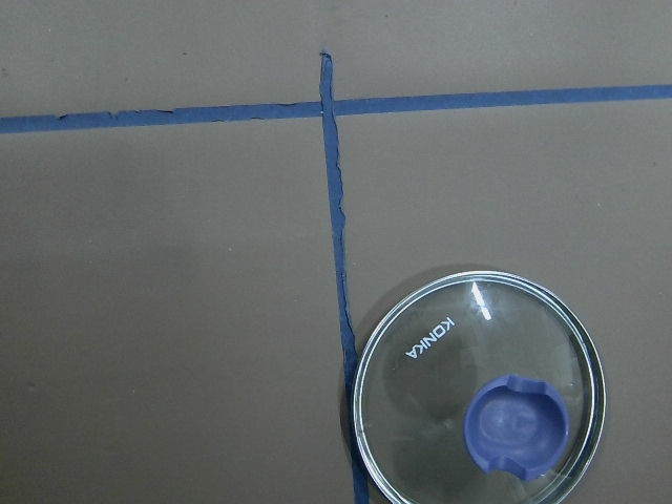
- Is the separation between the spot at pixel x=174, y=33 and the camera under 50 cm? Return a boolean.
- True
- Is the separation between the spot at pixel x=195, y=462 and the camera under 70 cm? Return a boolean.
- True
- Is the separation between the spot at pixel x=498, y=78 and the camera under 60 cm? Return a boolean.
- True
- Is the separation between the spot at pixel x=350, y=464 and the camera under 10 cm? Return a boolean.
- False
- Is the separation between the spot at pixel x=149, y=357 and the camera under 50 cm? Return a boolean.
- True
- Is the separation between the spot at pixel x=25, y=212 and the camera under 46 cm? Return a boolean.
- True
